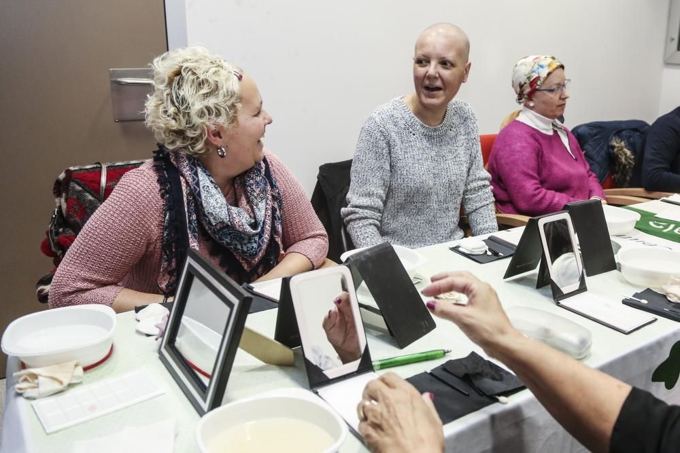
Prompt: Estimate the actual length of the green pen near <409, 358>.
Response: 0.5 feet

Prompt: When you look at this picture and think about how far things are from the camera, which would you say is nearer, the green pen near <409, 358> or the patterned paisley scarf near <219, 218>?
Response: the green pen

Prompt: Can you tell how far the black folded cloth near <467, 382> is from the camera?
Response: 5.4 feet

